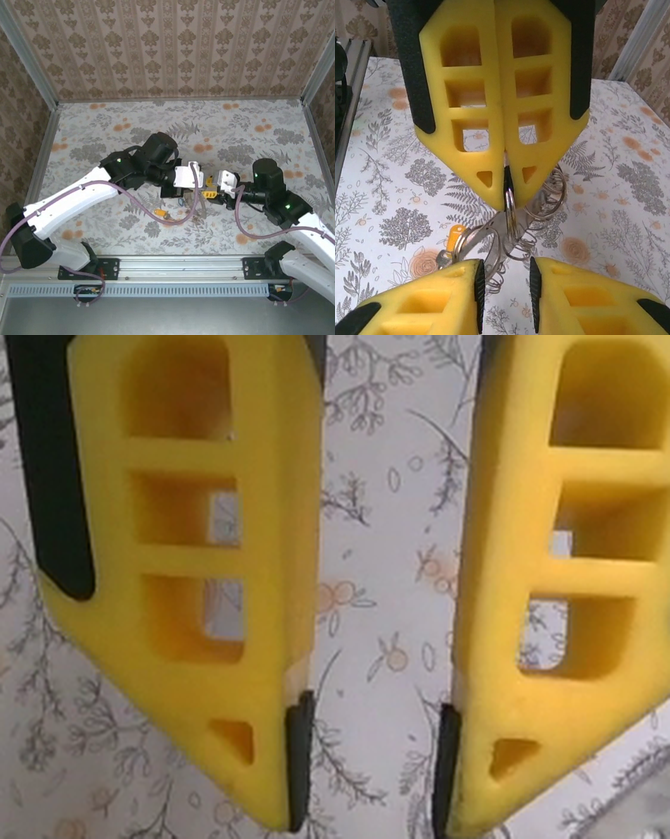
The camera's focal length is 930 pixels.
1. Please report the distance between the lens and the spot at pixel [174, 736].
0.101 metres
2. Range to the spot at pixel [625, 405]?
0.094 metres
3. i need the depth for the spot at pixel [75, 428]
0.091 metres
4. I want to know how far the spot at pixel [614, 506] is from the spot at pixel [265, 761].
0.046 metres
